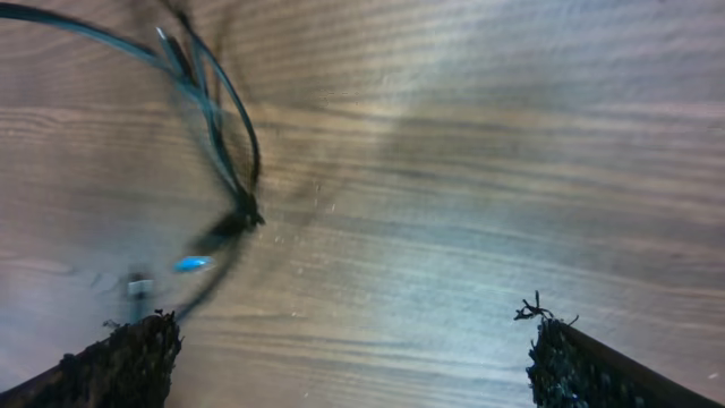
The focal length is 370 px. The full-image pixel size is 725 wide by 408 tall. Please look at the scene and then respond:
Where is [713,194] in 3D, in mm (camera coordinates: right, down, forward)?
(165, -4, 170)

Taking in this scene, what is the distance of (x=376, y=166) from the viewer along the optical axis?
0.22 m

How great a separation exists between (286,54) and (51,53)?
0.22 m

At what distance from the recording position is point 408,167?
0.22 m

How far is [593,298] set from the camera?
0.670ft

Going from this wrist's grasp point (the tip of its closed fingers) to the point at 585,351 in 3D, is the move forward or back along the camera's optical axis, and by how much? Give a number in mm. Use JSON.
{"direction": "back", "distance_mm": 19}

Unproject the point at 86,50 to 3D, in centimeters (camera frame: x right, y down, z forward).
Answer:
(-20.8, -11.6, 27.7)

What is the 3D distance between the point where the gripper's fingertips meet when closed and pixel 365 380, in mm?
218

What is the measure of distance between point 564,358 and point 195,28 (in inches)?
10.40

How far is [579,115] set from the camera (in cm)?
17.8

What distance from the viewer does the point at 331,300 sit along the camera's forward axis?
272 mm

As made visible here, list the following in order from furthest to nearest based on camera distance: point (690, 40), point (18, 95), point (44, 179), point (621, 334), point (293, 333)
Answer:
point (44, 179)
point (18, 95)
point (293, 333)
point (621, 334)
point (690, 40)

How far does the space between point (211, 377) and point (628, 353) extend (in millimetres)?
345

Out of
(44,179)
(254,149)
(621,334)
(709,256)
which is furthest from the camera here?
(44,179)

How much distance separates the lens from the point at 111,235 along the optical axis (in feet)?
1.12

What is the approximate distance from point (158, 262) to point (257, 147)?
0.539 feet

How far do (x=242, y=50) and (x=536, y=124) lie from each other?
17.9 centimetres

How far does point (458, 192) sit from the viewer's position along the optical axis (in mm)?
212

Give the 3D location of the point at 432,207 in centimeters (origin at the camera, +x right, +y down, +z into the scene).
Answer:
(4.4, 0.3, 22.1)

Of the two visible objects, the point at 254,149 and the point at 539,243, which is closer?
the point at 539,243

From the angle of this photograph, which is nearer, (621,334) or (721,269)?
(721,269)

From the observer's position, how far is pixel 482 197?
0.683 feet

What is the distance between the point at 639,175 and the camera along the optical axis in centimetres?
17.7

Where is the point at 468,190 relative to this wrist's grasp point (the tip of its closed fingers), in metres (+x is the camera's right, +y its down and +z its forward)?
(0.062, -0.041, 0.115)

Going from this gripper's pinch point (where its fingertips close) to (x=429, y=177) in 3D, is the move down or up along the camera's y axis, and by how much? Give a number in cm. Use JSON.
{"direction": "up", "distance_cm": 4.9}

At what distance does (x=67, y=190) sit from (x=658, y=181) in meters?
0.45

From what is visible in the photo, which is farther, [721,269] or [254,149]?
[254,149]
